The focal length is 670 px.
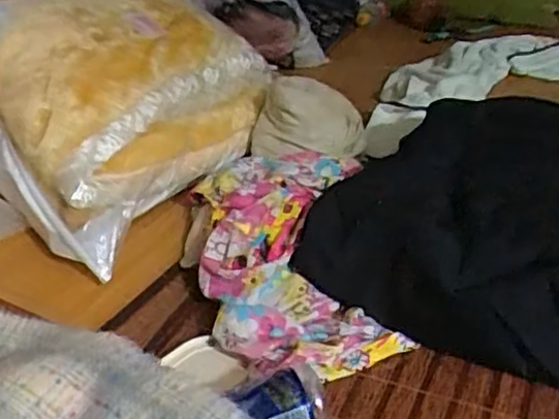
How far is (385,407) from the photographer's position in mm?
621

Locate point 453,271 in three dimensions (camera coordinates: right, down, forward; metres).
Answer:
(0.175, 0.063, 0.680)

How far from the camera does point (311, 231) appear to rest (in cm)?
74.1

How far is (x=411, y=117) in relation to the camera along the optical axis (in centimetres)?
102.1

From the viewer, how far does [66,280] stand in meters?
0.747

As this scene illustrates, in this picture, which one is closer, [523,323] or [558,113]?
[523,323]

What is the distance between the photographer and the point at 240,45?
39.72 inches

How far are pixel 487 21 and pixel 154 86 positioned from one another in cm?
89.1

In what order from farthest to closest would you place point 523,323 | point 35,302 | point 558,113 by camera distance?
point 558,113, point 35,302, point 523,323

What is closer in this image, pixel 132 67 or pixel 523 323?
pixel 523 323

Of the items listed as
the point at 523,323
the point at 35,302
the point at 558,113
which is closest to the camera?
the point at 523,323

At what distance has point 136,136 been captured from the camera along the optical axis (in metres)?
0.824

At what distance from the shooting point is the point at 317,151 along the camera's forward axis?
88.4 cm

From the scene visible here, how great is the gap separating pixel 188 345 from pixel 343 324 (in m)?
0.164

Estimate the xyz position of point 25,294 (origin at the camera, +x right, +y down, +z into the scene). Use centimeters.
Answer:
(-27.5, 9.2, 72.1)

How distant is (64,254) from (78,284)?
3.9cm

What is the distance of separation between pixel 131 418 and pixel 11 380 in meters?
0.109

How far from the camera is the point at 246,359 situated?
0.657 metres

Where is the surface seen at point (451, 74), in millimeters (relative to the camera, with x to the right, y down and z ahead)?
(273, -215, 1072)

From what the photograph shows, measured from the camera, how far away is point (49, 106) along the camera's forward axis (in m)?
0.756

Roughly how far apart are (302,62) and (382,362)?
768 mm

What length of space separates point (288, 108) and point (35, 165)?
1.106ft

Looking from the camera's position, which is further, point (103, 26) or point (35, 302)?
point (103, 26)
